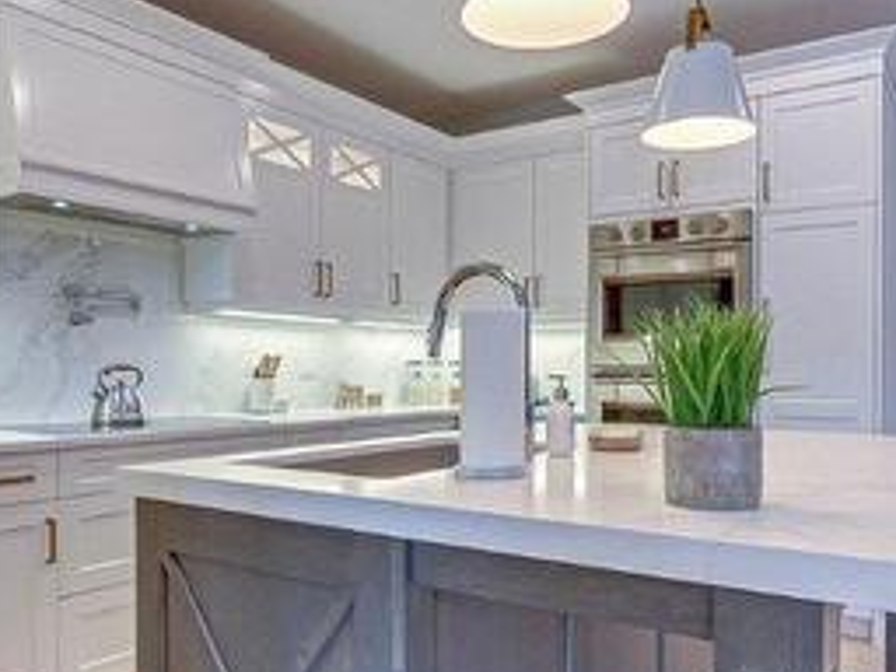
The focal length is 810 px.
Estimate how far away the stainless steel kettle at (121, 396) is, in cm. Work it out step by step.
Edge pixels: (118, 362), (118, 429)
Physical size ≈ 25.4 cm
Apparent size = 429 - 362 = 67 px
Distance from the camera = focal length · physical size / apparent size = 810 · 25.4 / 67 = 307.1 cm
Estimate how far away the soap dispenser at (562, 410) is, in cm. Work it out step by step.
Edge pixels: (561, 374), (560, 456)
Physical size ≈ 17.4 cm
Apparent size = √((561 - 560)² + (456 - 374)²) = 82 px
Distance from the camera = focal length · physical size / apparent size = 810 · 17.4 / 82 = 171.9 cm
